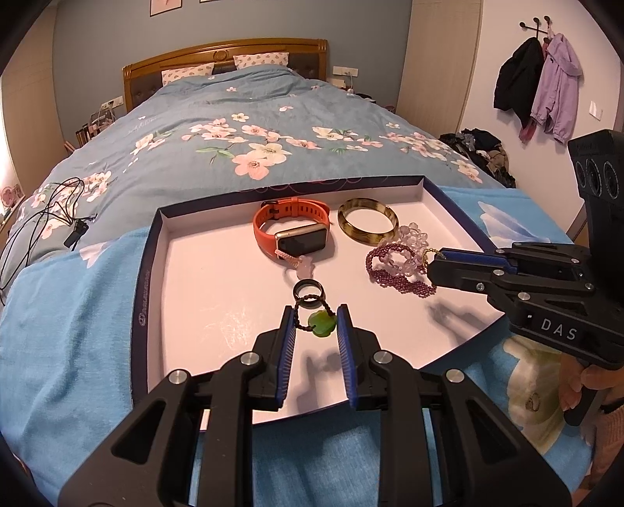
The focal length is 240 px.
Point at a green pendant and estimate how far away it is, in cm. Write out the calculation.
Location: (323, 324)
Edges: (318, 310), (328, 336)
Size in the image = sqrt((328 - 318)^2 + (336 - 310)^2) = 28 px
True size: about 1.5 cm
Distance from the camera = focal length * true size / size in the image = 240 * 1.5 / 28 = 12.9 cm
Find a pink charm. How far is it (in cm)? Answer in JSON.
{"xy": [304, 266], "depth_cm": 18.3}
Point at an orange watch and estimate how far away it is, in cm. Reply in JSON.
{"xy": [291, 230], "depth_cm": 18.2}
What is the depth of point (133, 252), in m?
0.184
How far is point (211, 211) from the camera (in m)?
0.207
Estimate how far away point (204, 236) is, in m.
0.206
